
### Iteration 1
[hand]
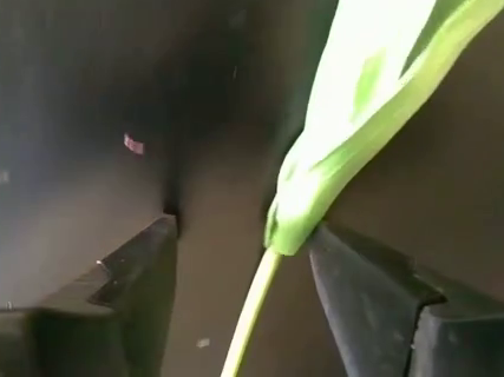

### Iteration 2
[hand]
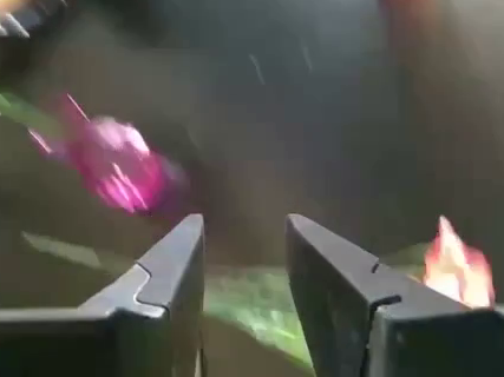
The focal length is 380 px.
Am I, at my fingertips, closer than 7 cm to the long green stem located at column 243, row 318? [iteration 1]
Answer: Yes.
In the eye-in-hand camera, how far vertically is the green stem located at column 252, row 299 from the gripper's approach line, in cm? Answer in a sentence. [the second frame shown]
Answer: Looking through the wrist camera, the vertical separation between the gripper's forward line and the green stem located at column 252, row 299 is 13.4 cm down.
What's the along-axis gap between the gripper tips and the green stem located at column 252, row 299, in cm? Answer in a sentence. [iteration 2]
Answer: For the fingertips to be even with the green stem located at column 252, row 299, the arm must advance 13.0 cm.
